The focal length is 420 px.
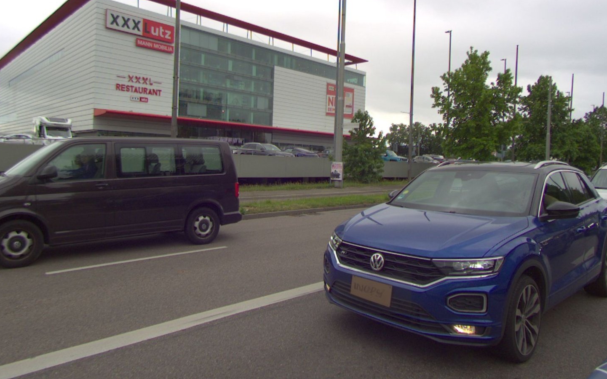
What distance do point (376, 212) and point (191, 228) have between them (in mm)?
4328

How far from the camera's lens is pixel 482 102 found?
108 feet

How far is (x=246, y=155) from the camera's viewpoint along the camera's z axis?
23.7 meters

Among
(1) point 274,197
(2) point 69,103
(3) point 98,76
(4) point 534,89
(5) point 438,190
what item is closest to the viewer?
(5) point 438,190

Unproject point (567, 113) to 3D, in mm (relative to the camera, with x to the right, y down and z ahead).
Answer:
(27219, -7602, 45050)

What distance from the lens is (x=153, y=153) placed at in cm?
749

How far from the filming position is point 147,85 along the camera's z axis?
72409 millimetres

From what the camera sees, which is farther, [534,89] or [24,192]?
[534,89]

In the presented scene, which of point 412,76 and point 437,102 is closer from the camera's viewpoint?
point 412,76

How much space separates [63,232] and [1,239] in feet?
2.62

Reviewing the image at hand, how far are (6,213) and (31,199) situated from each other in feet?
1.16

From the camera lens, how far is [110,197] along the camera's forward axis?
260 inches

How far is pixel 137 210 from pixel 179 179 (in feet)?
2.94

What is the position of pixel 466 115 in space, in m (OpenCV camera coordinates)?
(12.88, -5.71, 33.87)

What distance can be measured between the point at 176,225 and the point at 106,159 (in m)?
1.67

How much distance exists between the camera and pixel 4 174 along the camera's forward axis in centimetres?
624

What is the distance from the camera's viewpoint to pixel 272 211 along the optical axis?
39.4 ft

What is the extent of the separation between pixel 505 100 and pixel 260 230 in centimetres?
3134

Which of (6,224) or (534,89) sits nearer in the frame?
(6,224)

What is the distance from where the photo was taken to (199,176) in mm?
7641

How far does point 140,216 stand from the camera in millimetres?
6954

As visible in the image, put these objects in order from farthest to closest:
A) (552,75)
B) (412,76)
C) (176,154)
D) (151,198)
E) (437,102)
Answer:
1. (552,75)
2. (437,102)
3. (412,76)
4. (176,154)
5. (151,198)

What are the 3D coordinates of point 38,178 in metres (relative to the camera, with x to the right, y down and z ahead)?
(-3.95, -0.15, 5.97)
